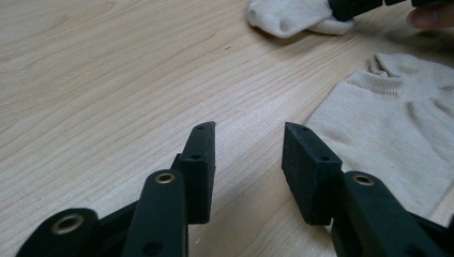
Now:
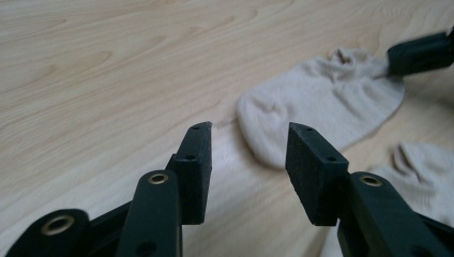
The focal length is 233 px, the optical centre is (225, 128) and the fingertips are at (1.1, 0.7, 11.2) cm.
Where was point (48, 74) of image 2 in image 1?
[62, 22]
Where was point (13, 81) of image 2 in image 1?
[34, 29]
